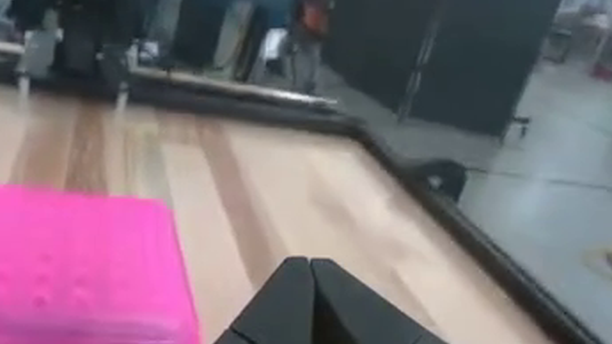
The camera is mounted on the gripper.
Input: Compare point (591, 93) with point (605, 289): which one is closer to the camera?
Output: point (605, 289)
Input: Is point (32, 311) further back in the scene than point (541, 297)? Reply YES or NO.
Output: NO.
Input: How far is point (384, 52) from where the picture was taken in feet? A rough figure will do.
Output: 14
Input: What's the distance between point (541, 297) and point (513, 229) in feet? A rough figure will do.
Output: 9
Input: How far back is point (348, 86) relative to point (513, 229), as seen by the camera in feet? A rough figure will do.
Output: 5
